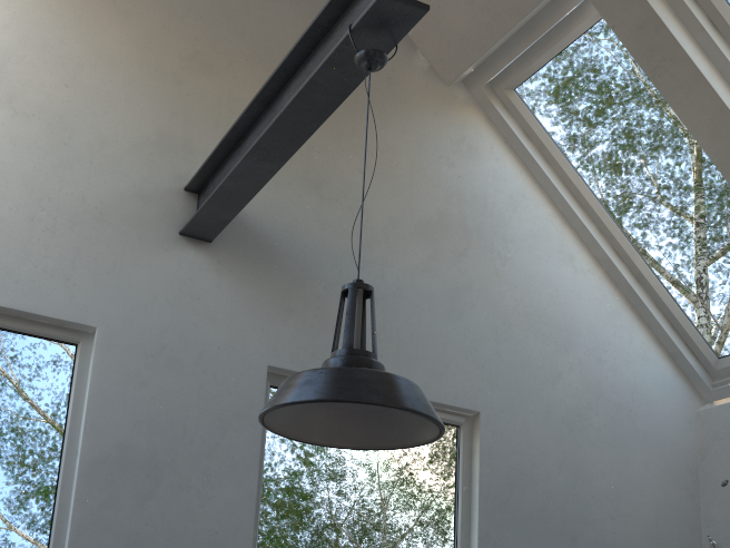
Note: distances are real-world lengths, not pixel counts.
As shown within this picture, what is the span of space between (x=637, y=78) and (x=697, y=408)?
1.55 metres

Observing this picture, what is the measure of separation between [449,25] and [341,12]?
174 centimetres

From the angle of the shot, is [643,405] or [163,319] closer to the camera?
[163,319]

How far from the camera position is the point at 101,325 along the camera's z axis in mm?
3519

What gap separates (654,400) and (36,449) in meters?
2.84

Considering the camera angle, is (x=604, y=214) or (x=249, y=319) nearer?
(x=249, y=319)

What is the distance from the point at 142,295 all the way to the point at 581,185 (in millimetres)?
2180

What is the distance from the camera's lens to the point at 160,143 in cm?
391

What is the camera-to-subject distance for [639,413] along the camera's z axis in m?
4.64

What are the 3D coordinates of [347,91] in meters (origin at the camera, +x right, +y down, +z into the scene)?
(-0.05, -0.52, 2.92)

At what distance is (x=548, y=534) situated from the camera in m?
4.18

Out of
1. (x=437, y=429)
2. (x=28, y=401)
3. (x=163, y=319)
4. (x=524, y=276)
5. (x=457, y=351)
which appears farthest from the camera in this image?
(x=524, y=276)

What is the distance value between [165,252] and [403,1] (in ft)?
5.15

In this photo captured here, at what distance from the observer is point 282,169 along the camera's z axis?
4148mm

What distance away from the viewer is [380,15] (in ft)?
8.59

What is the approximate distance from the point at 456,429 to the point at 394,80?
62.4 inches

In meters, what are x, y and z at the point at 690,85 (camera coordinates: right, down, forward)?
(1.19, -0.68, 4.01)

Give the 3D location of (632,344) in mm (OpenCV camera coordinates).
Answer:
(1211, 338, 4763)

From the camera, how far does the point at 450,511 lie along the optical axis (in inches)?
160

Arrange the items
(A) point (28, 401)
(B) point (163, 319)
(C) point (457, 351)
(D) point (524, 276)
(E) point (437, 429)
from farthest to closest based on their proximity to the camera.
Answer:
1. (D) point (524, 276)
2. (C) point (457, 351)
3. (B) point (163, 319)
4. (A) point (28, 401)
5. (E) point (437, 429)

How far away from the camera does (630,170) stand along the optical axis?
4.60 metres

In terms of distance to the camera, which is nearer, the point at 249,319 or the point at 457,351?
the point at 249,319

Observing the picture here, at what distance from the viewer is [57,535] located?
3225 mm
